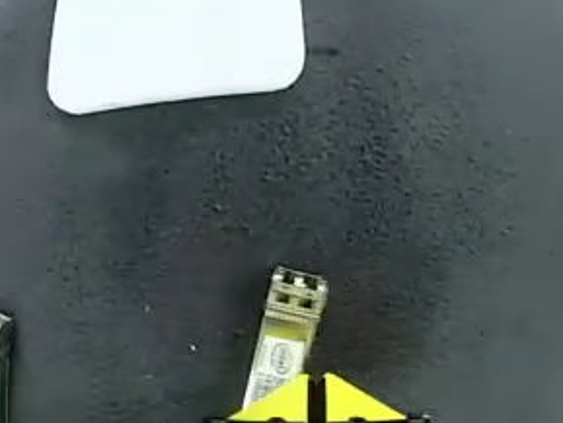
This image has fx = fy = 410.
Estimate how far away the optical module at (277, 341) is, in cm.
11.8
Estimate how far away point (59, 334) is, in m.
0.11
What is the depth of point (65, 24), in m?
0.10
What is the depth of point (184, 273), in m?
0.11
